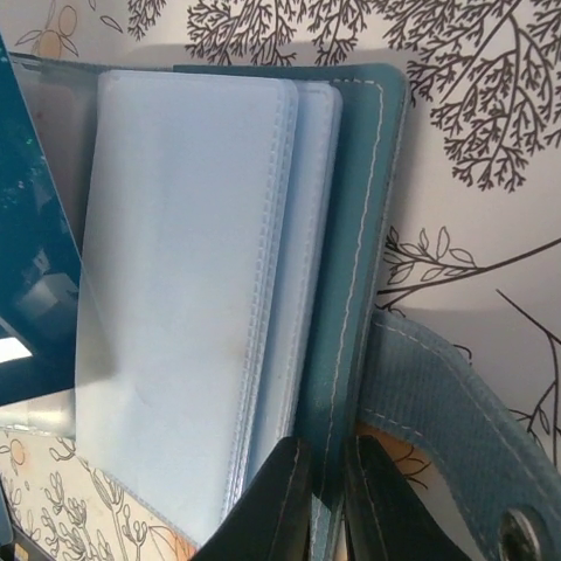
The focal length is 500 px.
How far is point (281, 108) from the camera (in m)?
0.08
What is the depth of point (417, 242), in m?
0.09
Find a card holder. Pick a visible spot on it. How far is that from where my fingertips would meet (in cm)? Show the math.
Where the fingertips would meet: pixel (334, 463), depth ≈ 9.5 cm
Card holder: pixel (196, 131), depth ≈ 9.5 cm
Ahead = object depth - fingertip depth = 9.5 - 9.5 = 0.0 cm
Right of the fingertips ≈ -2.6 cm
Down from the fingertips ≈ -6.3 cm
Straight-line distance = √(ahead² + right² + down²) = √(0.0² + (-2.6)² + (-6.3)²) = 6.8 cm
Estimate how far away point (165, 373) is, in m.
0.11
